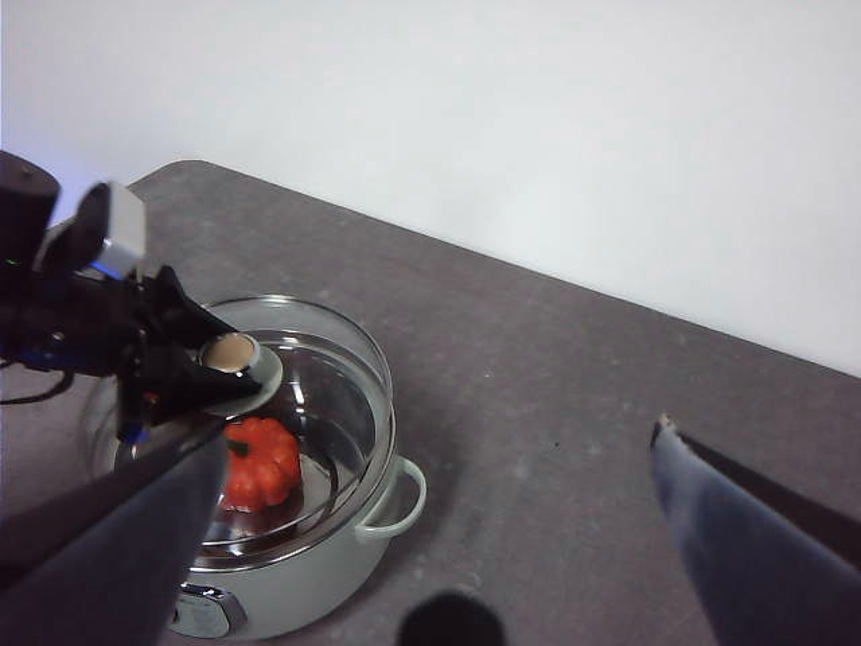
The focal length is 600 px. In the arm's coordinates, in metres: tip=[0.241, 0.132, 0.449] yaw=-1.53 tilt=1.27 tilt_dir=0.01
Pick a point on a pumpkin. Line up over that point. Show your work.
Pumpkin: pixel (260, 463)
Spot straight below the gripper: below the image
Error right in the image ≈ -0.112 m
Error up in the image ≈ 0.223 m
Image right, in the arm's axes = (cos(yaw), sin(yaw)) = (cos(-1.53), sin(-1.53)) = (0.041, -0.999)
Image up, in the arm's axes = (-sin(yaw), cos(yaw)) = (0.999, 0.041)
Move = error right × image right + error up × image up = -0.112 × (0.041, -0.999) + 0.223 × (0.999, 0.041) = (0.218, 0.121) m
Goal = tip + move = (0.241, 0.132) + (0.218, 0.121) = (0.459, 0.253) m
Distance to move = √(0.218² + 0.121²) = 0.249 m
Lined up already (within 0.02 m)? 0.249 ≥ 0.02, so no
